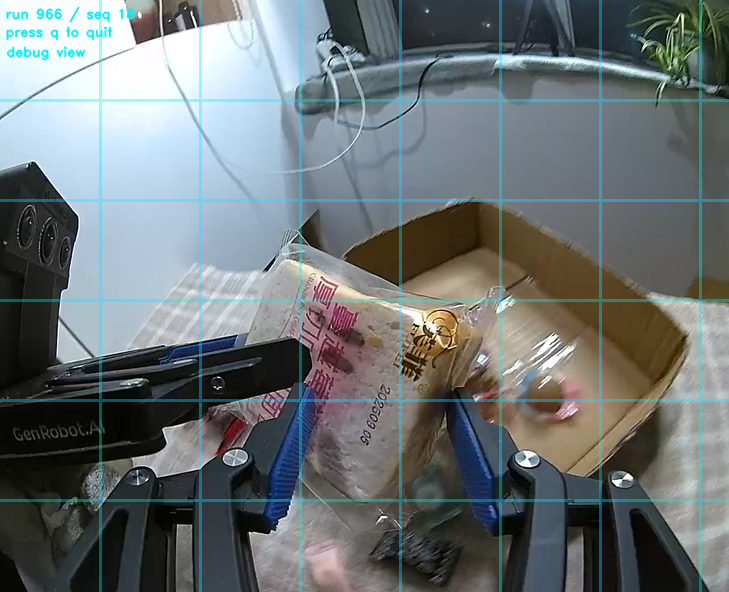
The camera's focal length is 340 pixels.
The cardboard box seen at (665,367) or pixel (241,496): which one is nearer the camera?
pixel (241,496)
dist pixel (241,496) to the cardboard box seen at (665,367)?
26.9 cm
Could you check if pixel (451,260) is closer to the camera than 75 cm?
yes
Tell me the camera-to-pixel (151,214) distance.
43.1 cm
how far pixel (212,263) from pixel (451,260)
41.7 cm
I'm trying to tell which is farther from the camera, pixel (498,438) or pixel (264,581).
pixel (264,581)
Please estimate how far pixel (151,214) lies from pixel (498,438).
52.9 cm
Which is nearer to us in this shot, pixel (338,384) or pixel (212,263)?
pixel (338,384)
